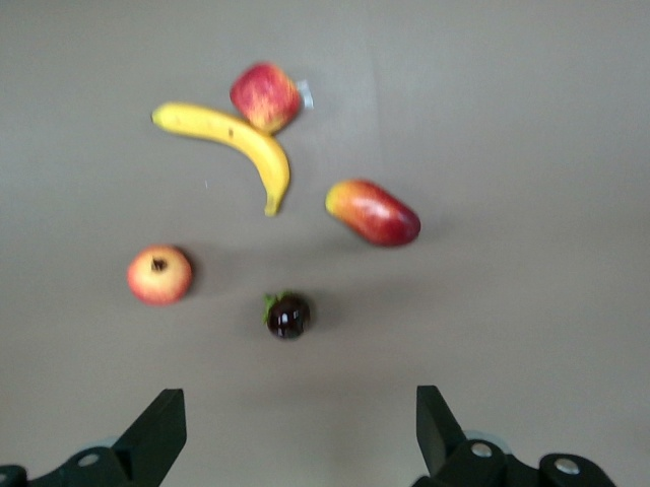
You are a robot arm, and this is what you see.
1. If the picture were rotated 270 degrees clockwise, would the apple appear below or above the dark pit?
above
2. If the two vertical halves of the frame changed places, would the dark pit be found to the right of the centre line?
yes
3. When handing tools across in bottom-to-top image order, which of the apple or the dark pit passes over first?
the dark pit
